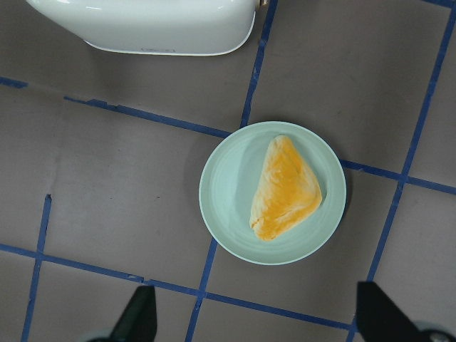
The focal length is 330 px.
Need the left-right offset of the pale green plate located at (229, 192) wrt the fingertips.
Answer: Left 14 mm.
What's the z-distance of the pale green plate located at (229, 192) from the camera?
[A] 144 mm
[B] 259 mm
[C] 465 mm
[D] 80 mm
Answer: [C] 465 mm
